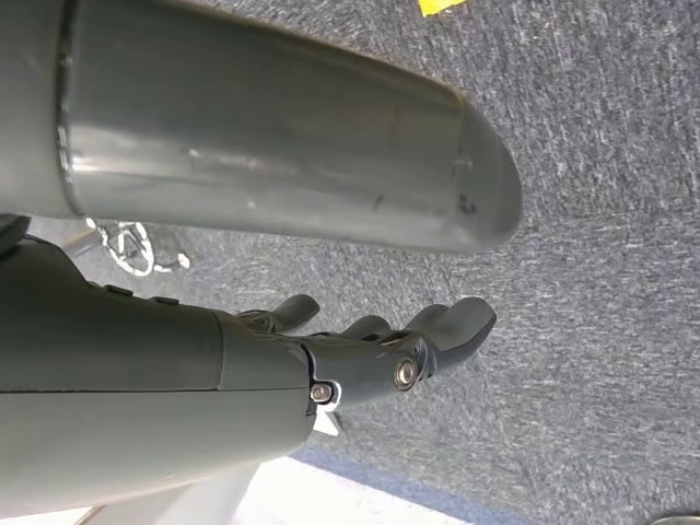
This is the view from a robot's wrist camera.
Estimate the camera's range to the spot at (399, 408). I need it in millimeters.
about 1224 millimeters
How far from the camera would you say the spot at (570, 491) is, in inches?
about 39.3 inches
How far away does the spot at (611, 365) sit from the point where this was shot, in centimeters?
about 77.3 centimeters
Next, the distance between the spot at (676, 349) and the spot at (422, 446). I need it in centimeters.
about 74.0 centimeters
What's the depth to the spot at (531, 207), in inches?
about 28.0 inches
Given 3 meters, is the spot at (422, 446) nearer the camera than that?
yes
